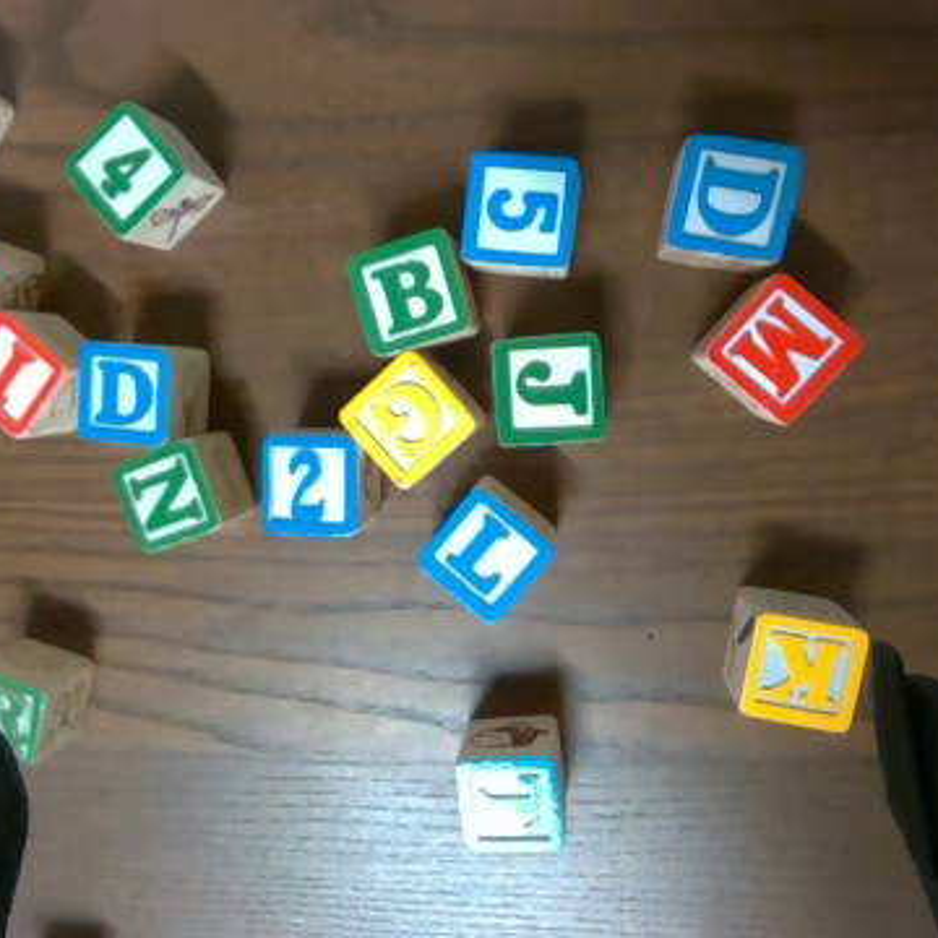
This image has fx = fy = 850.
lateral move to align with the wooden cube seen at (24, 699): 0.133 metres to the left.
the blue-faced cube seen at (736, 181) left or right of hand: Right.
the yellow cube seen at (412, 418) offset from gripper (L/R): 0.004 metres to the left.
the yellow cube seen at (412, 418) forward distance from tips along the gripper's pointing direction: 0.157 metres.
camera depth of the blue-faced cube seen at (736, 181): 0.222 metres.
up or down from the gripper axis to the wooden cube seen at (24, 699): Down.
